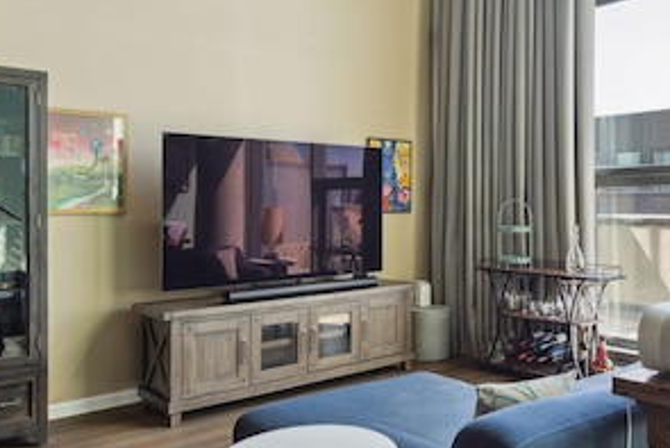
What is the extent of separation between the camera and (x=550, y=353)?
4331 millimetres

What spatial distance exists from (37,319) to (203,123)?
153 centimetres

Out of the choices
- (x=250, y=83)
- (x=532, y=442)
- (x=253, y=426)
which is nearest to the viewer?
(x=532, y=442)

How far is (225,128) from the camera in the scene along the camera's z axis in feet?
15.0

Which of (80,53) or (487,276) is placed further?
(487,276)

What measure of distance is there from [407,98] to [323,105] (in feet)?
2.77

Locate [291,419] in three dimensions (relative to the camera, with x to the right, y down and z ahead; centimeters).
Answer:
(-13, 67, 237)

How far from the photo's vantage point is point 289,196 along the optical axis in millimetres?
4432

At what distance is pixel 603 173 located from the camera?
14.7ft

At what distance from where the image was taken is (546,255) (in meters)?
4.60

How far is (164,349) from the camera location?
392 cm

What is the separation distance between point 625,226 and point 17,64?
389cm

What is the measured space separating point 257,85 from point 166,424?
87.9 inches

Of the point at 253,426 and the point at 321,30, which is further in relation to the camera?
the point at 321,30

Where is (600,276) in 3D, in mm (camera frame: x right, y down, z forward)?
(1671, 328, 3927)

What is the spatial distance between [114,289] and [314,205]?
131 centimetres

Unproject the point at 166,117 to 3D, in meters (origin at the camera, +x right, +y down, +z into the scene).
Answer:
(-1.02, -0.68, 4.33)

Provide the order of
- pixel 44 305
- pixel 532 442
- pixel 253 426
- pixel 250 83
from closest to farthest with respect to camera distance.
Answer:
pixel 532 442, pixel 253 426, pixel 44 305, pixel 250 83

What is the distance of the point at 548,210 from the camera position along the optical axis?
4.55 m

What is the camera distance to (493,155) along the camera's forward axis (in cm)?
491

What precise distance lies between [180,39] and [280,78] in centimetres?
73

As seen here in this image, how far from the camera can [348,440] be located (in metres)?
1.84

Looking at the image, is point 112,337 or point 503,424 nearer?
point 503,424
